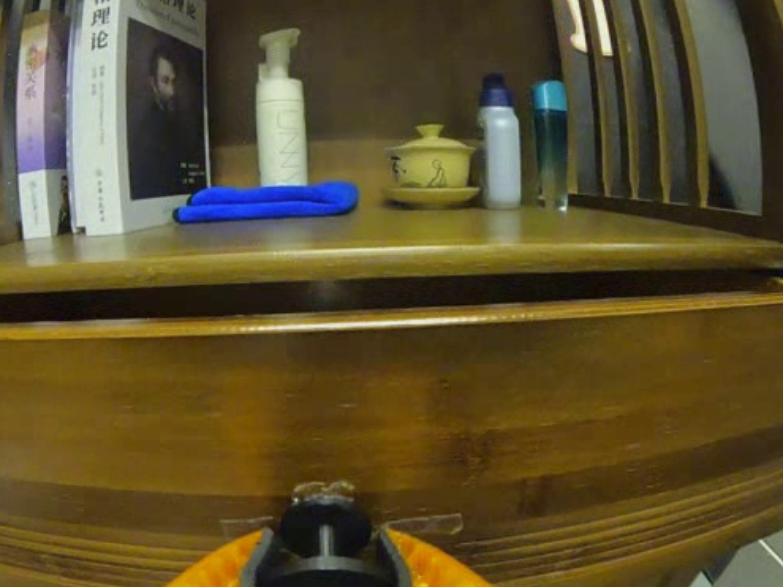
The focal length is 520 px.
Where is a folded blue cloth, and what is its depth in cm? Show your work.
Position in the image: (269, 200)
Edge pixels: (183, 206), (359, 197)
Size in pixels = √((359 − 183)² + (206 − 197)²) = 176 px
True size ≈ 14.1 cm
Depth = focal length × true size / size in pixels = 520 × 14.1 / 176 = 41.7 cm
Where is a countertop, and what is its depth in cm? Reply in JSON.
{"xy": [326, 244], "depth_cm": 23.4}
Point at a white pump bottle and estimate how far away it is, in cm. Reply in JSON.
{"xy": [279, 117], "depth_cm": 41.7}
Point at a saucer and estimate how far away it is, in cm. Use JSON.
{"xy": [432, 198], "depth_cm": 42.1}
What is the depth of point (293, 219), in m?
0.385
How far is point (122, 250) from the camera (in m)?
0.256
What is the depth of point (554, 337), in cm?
13.6
